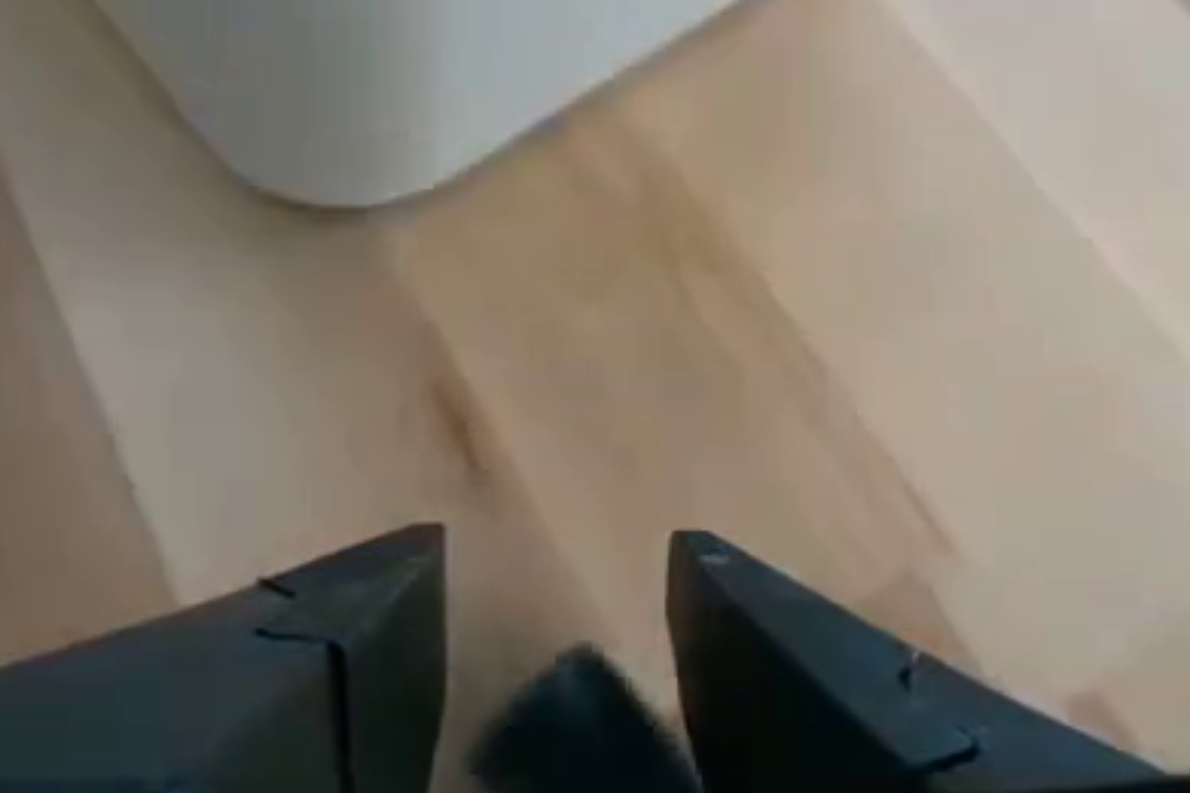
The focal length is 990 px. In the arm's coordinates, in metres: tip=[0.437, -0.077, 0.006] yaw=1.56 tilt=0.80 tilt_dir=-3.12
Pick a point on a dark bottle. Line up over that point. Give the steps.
Dark bottle: pixel (581, 767)
Going straight down, the gripper lands at: (564, 603)
Offset right in the picture ≈ 0.001 m
Offset up in the picture ≈ -0.020 m
Picture right, in the arm's axes = (cos(yaw), sin(yaw)) = (cos(1.56), sin(1.56)) = (0.011, 1.000)
Picture up, in the arm's axes = (-sin(yaw), cos(yaw)) = (-1.000, 0.011)
Move = offset right × picture right + offset up × picture up = 0.001 × (0.011, 1.000) + (-0.020) × (-1.000, 0.011) = (0.020, 0.001) m
New position = tip + move = (0.437, -0.077) + (0.020, 0.001) = (0.457, -0.076) m
Distance to move = √(0.020² + 0.001²) = 0.02002 m
Lined up before the move (within 0.02 m)? 0.02002 ≥ 0.02, so no
